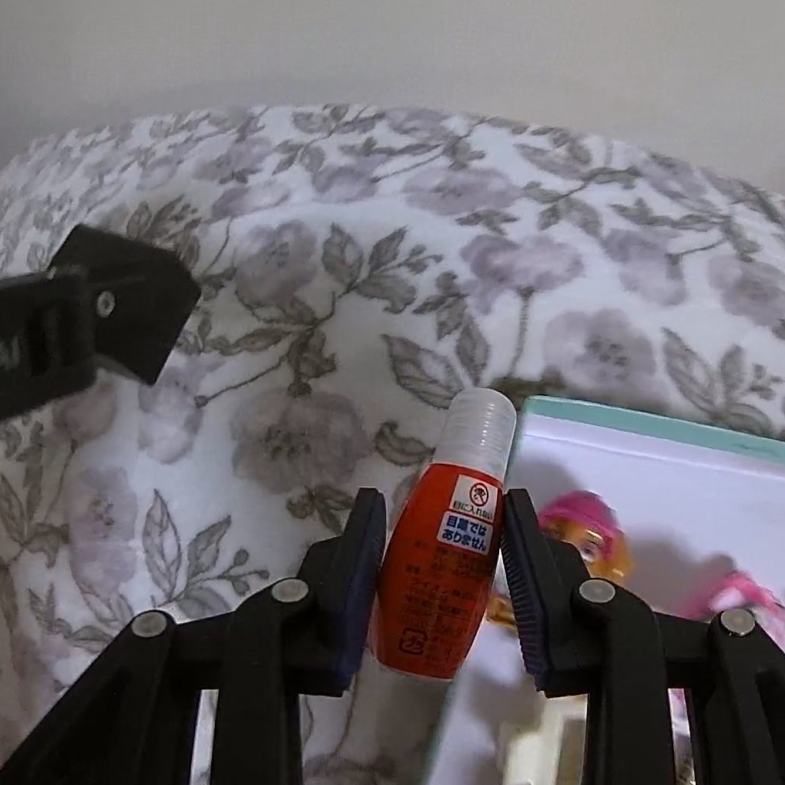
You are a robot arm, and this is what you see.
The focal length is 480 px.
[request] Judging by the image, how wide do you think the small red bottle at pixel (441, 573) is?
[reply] Roughly 2.5 centimetres
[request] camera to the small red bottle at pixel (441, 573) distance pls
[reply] Roughly 10.1 centimetres
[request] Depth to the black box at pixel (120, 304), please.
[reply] Roughly 9.5 centimetres
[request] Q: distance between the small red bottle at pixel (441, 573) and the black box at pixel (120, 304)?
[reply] Roughly 9.9 centimetres
